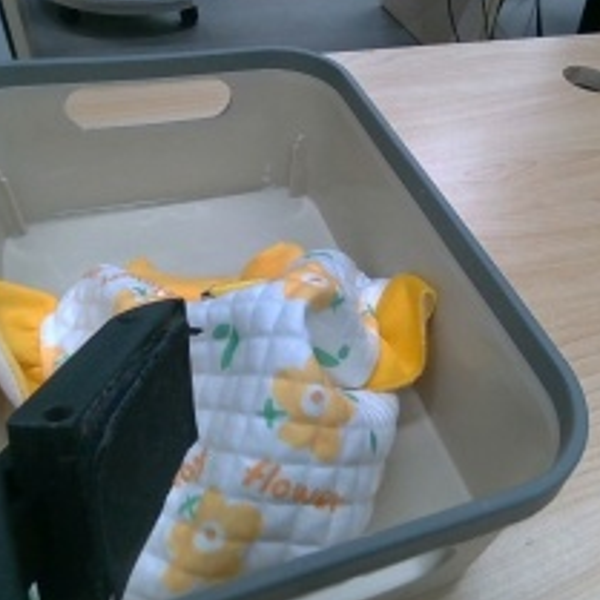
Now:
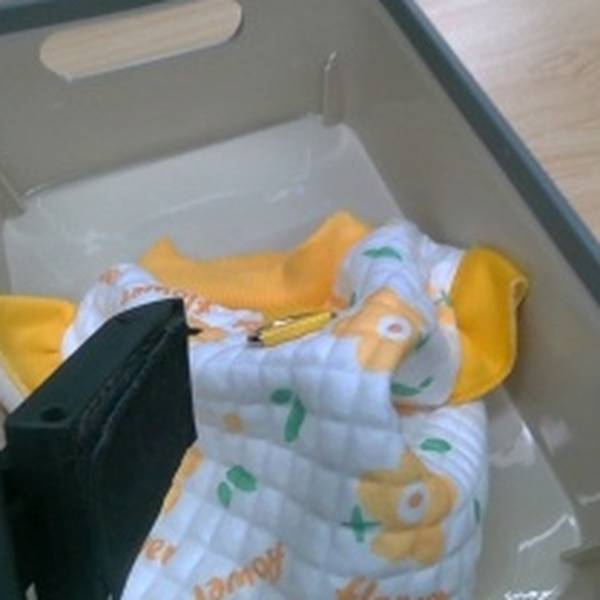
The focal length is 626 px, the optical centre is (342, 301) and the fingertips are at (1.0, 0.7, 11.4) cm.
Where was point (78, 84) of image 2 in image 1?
[91, 134]
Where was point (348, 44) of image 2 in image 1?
[313, 129]
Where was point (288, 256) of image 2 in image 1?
[244, 266]
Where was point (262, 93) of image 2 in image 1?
[240, 162]
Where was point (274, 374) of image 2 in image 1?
[218, 312]
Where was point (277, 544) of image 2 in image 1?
[203, 449]
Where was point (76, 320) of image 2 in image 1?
[57, 308]
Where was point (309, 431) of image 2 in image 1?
[240, 351]
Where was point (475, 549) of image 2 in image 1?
[372, 480]
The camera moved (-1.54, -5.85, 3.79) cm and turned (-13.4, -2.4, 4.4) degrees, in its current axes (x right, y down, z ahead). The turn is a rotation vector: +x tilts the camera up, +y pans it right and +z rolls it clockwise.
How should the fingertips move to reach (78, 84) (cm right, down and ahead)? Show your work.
In image 1: (91, 134)
Lens distortion: small
With the camera's turn undone = (91, 134) rotated by (13.4, 2.4, -4.4) degrees = (81, -11)
Disparity in y = -11 − 84 = -95 px
Pixels from centre = -11 − 301 = -312 px
Depth = (focal length × move down − pixels from centre × move ahead) / disparity = (626 × (-5.85) − (-312) × 3.79) / (-95) = (-3662.1 − (-1182.48)) / (-95) = -2479.62 / (-95) = 26.1 cm
Right of the camera = (x − centre x) × depth / focal length = (78 − 342) × 26.1 / 626 = -11.0 cm
Down from the camera = (y − centre y) × depth / focal length = (84 − 301) × 26.1 / 626 = -9.0 cm
From the fingertips = (right, down, depth) − fingertips = (-11.0, -9.0, 26.1) − (1.0, 0.7, 11.4) = (-12.0, -9.7, 14.7) cm
Between the fingers? no
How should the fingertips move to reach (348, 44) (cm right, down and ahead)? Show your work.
In image 1: (313, 129)
Lens distortion: small
With the camera's turn undone = (313, 129) rotated by (13.4, 2.4, -4.4) degrees = (317, -40)
Disparity in y = -40 − 44 = -84 px
Pixels from centre = -40 − 301 = -341 px
Depth = (focal length × move down − pixels from centre × move ahead) / disparity = (626 × (-5.85) − (-341) × 3.79) / (-84) = (-3662.1 − (-1292.39)) / (-84) = -2369.71 / (-84) = 28.2 cm
Right of the camera = (x − centre x) × depth / focal length = (348 − 342) × 28.2 / 626 = 0.3 cm
Down from the camera = (y − centre y) × depth / focal length = (44 − 301) × 28.2 / 626 = -11.6 cm
From the fingertips = (right, down, depth) − fingertips = (0.3, -11.6, 28.2) − (1.0, 0.7, 11.4) = (-0.7, -12.3, 16.8) cm
Between the fingers? no
